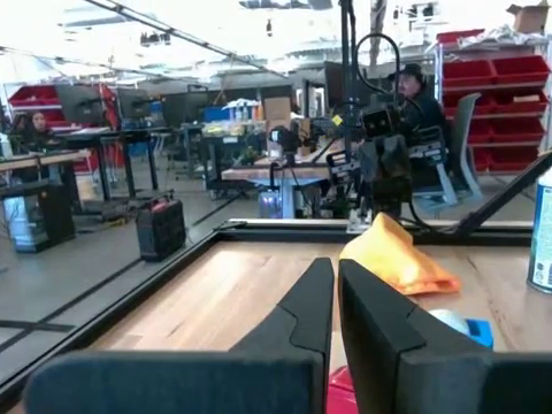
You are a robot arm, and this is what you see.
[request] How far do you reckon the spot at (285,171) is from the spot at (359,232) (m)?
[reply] 1.594 metres
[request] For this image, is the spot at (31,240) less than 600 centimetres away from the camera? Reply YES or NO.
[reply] YES
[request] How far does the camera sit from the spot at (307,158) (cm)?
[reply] 250.6 centimetres
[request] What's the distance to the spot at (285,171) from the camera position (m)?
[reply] 2.312 metres
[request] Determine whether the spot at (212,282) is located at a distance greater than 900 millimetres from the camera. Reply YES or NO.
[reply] NO
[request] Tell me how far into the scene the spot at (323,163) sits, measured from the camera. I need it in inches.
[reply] 94.2 inches
